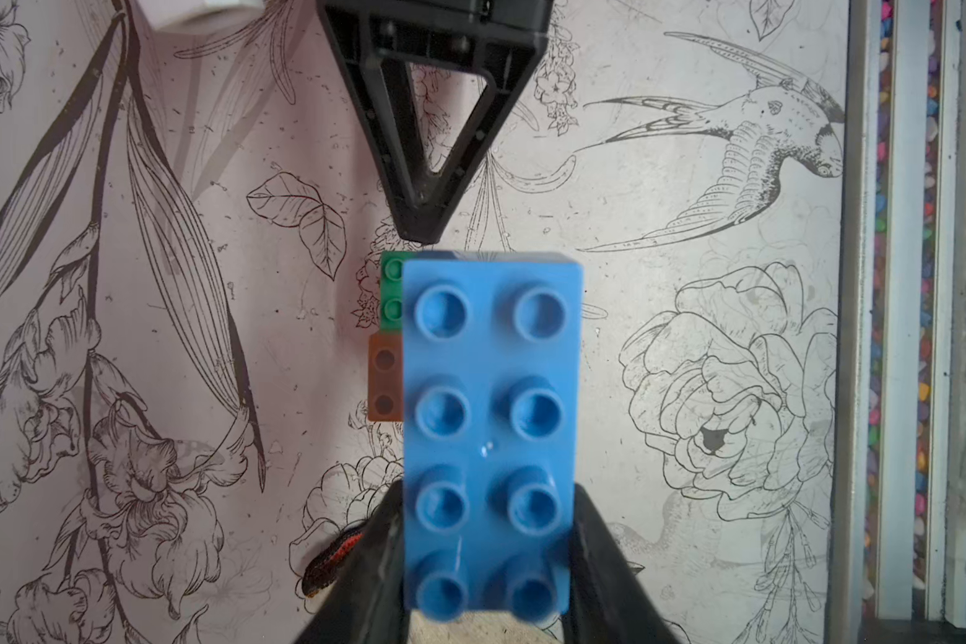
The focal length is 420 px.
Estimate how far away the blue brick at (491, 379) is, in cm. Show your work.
True size ≈ 6.4 cm
Edges: (488, 609), (493, 255)
Apparent size = sqrt((493 - 488)^2 + (609 - 255)^2) = 354 px
Depth = focal length * true size / apparent size = 420 * 6.4 / 354 = 7.6 cm
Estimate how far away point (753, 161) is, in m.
0.252
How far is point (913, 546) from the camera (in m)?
0.252
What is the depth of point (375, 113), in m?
0.142
